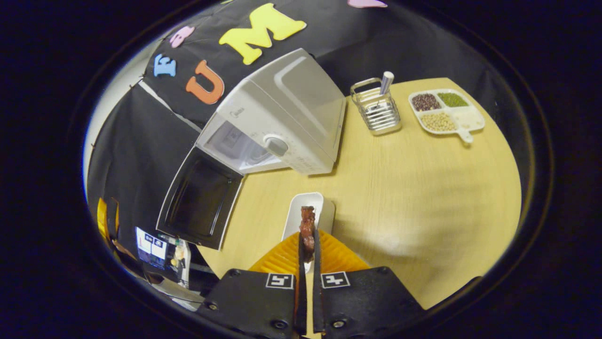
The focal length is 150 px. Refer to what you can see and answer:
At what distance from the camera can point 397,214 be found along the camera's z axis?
183 millimetres

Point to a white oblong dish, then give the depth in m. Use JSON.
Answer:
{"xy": [294, 216], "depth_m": 0.251}

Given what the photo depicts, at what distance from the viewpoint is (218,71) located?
46.8 centimetres

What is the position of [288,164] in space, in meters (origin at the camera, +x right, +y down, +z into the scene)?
(-0.026, -0.019, 0.287)

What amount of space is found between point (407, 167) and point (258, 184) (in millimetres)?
420

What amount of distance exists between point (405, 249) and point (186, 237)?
0.571 m

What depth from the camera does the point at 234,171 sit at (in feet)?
1.746

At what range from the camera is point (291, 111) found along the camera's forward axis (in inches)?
8.09

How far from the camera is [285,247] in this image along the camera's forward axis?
109 millimetres

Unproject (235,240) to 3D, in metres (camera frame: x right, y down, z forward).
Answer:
(-0.212, 0.244, 0.398)

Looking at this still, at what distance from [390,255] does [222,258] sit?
51.7 cm

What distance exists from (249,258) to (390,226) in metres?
0.342

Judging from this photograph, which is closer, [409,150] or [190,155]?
[409,150]

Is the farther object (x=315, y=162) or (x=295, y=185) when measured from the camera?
(x=295, y=185)

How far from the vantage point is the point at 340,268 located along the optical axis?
0.075 meters

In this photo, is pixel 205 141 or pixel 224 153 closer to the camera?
pixel 205 141

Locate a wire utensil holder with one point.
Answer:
(376,111)

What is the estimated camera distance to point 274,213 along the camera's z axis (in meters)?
0.353

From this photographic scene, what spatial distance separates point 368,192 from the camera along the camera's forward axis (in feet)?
0.782
